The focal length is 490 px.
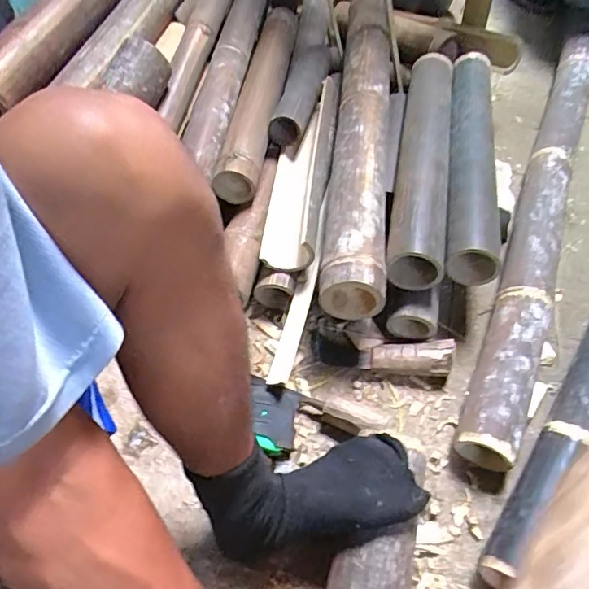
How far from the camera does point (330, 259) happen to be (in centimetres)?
62.4

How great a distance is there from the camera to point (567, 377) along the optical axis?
2.111 feet

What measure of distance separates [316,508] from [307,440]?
144 mm

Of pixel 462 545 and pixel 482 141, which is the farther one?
pixel 482 141

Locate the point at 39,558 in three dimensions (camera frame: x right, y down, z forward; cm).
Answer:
(-14.7, 15.3, 28.2)

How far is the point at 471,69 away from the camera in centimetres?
87.7

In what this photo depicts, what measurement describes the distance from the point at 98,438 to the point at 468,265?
507 mm

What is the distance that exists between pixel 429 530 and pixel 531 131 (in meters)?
0.784

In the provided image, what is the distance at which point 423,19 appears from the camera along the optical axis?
40.70 inches

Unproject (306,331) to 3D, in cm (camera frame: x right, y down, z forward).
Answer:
(1.7, 5.5, 71.9)

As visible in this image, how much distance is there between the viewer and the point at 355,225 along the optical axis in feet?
2.114

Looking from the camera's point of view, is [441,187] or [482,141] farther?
[482,141]

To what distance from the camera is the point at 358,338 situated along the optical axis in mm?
709

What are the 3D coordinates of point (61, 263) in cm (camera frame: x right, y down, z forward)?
(-12.5, -1.7, 26.1)

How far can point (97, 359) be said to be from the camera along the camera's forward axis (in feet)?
0.927

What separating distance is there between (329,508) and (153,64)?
2.114 ft

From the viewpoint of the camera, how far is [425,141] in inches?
31.62

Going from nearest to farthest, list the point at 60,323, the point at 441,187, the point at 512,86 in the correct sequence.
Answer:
1. the point at 60,323
2. the point at 441,187
3. the point at 512,86

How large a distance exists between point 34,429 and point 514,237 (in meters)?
0.733

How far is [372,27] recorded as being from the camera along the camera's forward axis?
98.6cm

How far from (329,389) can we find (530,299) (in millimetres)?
298

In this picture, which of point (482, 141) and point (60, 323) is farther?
point (482, 141)

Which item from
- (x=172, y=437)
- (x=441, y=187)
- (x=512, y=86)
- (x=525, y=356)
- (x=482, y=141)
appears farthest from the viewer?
(x=512, y=86)
